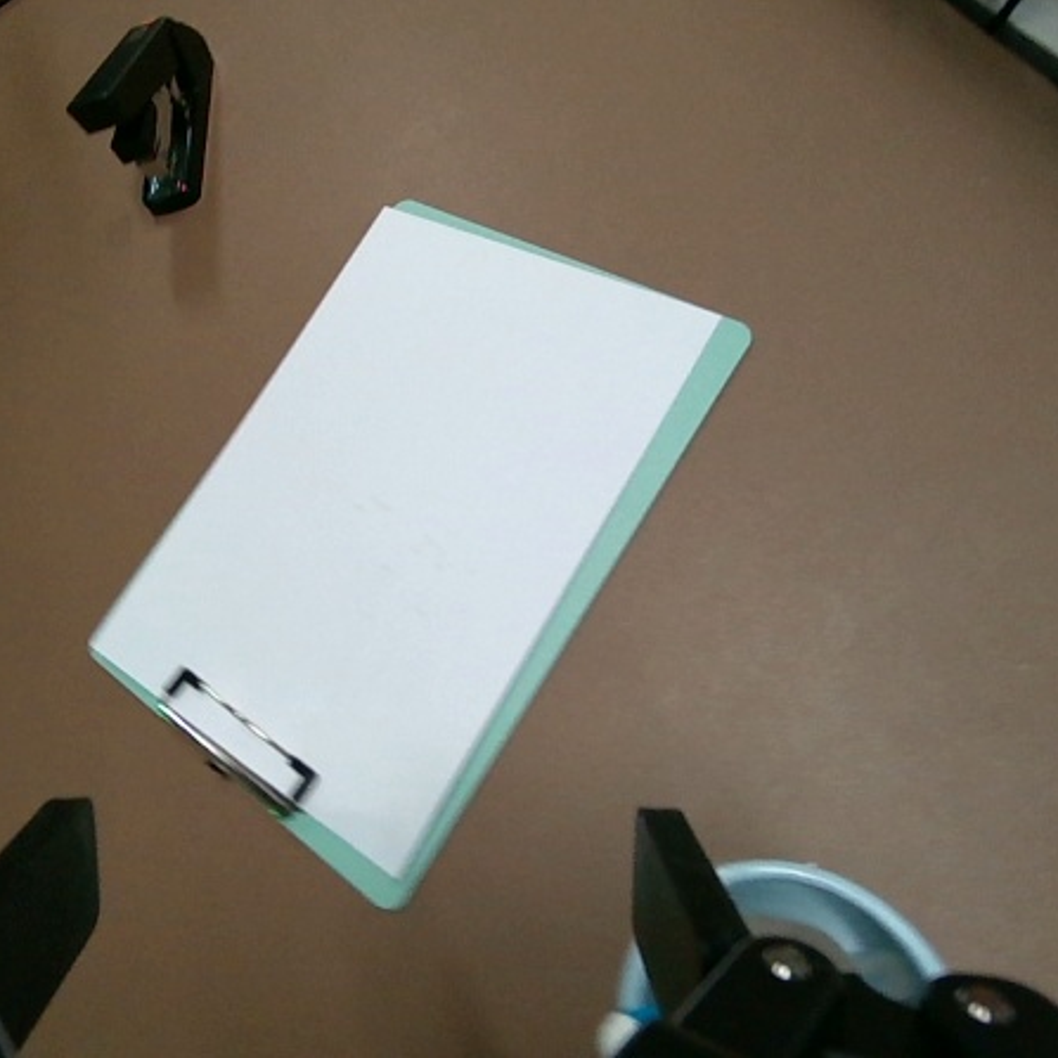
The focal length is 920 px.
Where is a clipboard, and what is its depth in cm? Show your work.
Position in the image: (372, 578)
Opposite edges: (243, 781), (564, 258)
Size in pixels = sqrt((564 - 243)**2 + (781 - 258)**2) = 614 px
Physical size ~ 30.4 cm
Distance from the camera = focal length * physical size / size in pixels = 920 * 30.4 / 614 = 45.6 cm
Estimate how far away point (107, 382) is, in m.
0.561
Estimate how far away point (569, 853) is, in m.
0.372
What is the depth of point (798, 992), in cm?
9.9
